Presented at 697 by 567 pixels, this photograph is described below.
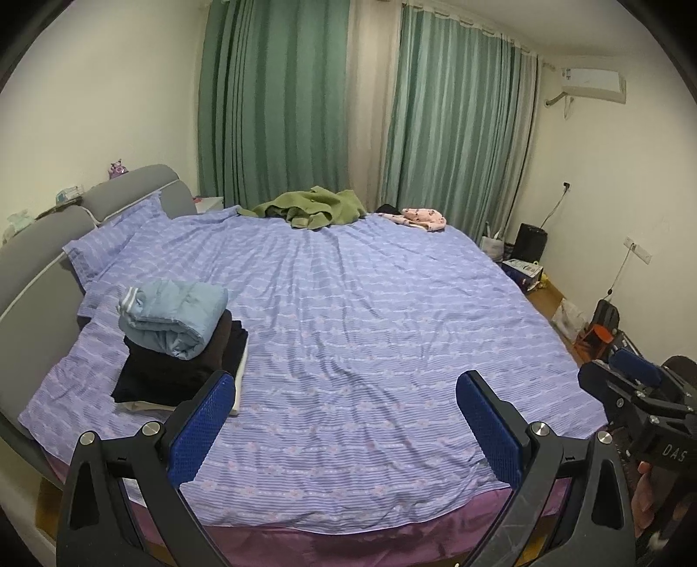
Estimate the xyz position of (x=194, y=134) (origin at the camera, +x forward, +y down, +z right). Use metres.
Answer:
(1.939, -1.548, -1.445)

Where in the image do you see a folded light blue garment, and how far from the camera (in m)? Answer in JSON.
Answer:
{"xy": [174, 315], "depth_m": 0.435}

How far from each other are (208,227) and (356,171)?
1539mm

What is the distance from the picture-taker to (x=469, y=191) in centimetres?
243.9

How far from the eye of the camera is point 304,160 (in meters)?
2.22

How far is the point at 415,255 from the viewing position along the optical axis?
1273 millimetres

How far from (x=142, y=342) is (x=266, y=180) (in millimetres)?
2212

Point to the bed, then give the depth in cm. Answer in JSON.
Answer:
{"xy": [370, 315], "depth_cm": 85.1}

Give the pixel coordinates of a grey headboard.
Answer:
[40,252]

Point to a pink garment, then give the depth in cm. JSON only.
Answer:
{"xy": [423, 217], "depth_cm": 168.8}

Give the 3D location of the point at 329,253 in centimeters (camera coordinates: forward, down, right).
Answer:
(117.9, -18.6, -6.7)

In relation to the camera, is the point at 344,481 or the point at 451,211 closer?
the point at 344,481

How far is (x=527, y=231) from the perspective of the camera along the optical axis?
7.614ft

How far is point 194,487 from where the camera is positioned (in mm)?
364

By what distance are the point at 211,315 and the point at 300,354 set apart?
28.6 centimetres

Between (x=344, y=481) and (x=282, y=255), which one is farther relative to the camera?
(x=282, y=255)

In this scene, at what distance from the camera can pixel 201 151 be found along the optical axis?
2.02 metres

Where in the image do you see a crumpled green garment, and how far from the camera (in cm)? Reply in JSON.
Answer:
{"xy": [312, 207], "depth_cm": 149.0}

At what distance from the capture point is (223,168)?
2135 mm

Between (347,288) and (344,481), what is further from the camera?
(347,288)

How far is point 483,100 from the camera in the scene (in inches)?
72.92

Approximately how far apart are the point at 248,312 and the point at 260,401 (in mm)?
317
